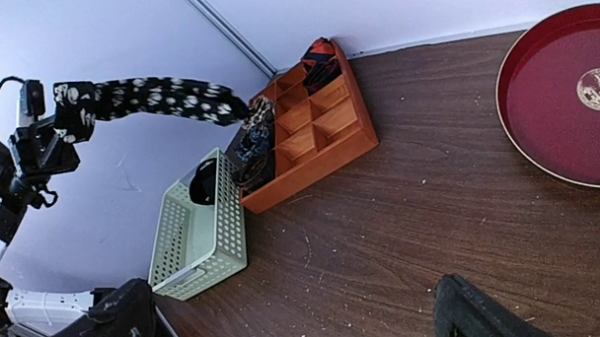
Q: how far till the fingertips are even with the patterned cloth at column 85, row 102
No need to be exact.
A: Around 30 centimeters.
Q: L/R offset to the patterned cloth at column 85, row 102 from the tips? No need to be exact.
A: 27 centimeters left.
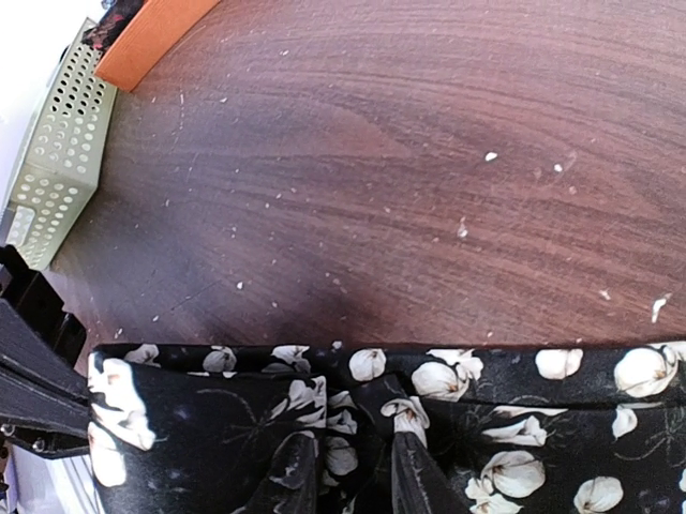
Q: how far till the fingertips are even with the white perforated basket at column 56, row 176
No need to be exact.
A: Around 19 centimeters.
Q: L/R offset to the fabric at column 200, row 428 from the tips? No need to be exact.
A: 3 centimeters left.
